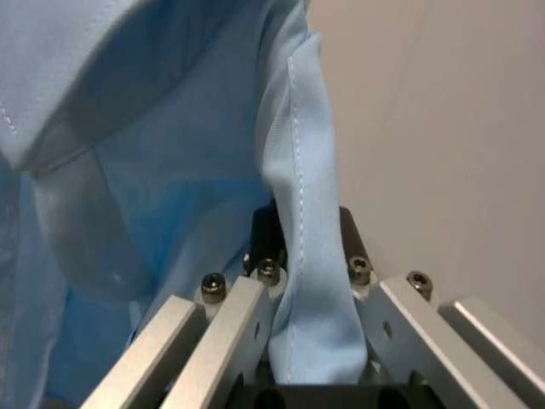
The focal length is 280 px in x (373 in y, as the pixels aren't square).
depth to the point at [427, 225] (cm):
51.3
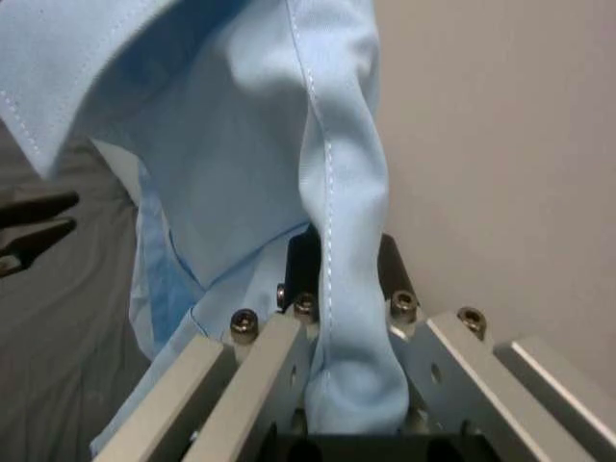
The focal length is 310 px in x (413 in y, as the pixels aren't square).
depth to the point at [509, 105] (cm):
46.3
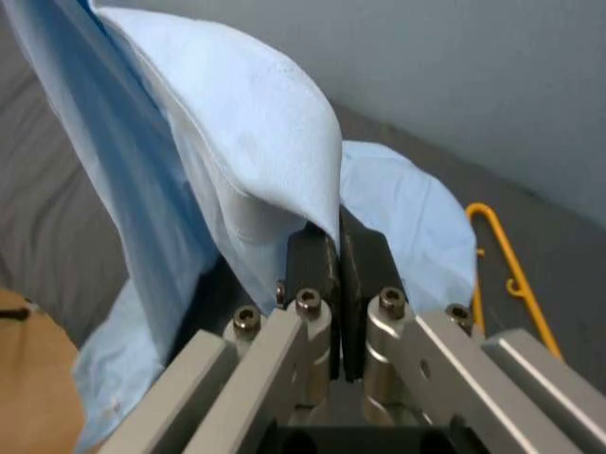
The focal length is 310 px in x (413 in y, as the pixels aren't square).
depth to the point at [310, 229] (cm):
12.6
